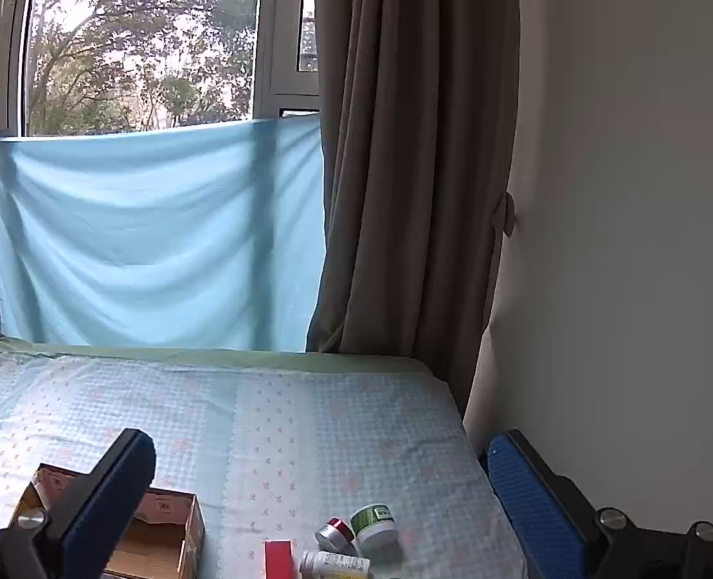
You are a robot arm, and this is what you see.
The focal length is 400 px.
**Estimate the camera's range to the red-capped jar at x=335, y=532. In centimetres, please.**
54.4 cm

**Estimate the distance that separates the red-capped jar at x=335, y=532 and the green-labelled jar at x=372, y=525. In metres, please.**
0.061 m

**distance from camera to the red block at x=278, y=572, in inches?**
18.5 in

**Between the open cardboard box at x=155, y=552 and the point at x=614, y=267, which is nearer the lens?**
the open cardboard box at x=155, y=552

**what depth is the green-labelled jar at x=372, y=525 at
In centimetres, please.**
54.5 cm

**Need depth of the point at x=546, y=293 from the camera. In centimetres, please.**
82.0 cm

